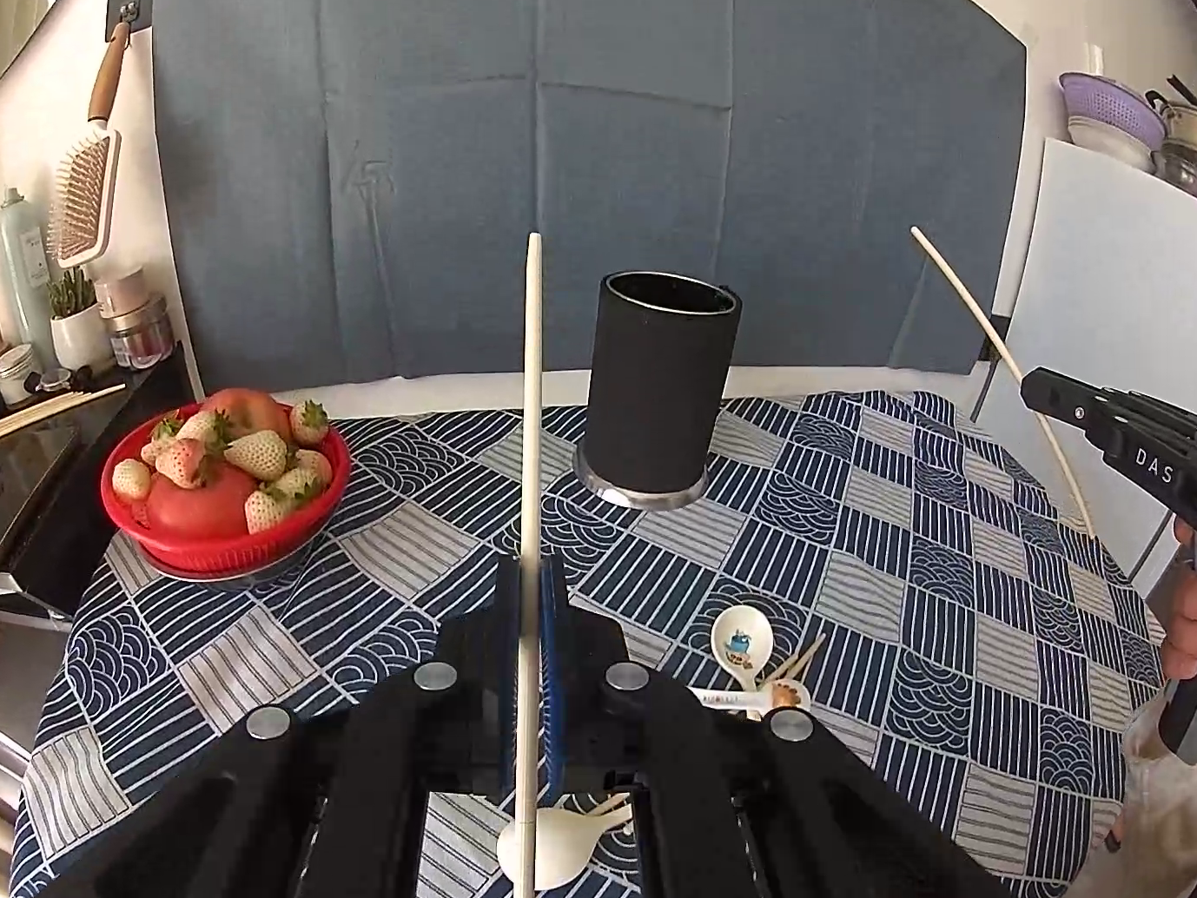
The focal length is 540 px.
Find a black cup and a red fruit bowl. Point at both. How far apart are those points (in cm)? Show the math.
Black cup: at (664, 330), depth ~ 34.0 cm
Red fruit bowl: at (214, 557), depth ~ 26.7 cm
Gap across the image ~ 30.6 cm
Depth gap = 34.0 - 26.7 = 7.3 cm
Straight-line distance = sqrt(gap across the image**2 + depth gap**2) = sqrt(30.6**2 + 7.3**2) = 31.5 cm
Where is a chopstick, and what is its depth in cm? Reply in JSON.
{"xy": [65, 401], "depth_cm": 37.9}
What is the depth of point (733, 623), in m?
0.301
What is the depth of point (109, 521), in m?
0.338
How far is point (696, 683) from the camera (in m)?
0.275
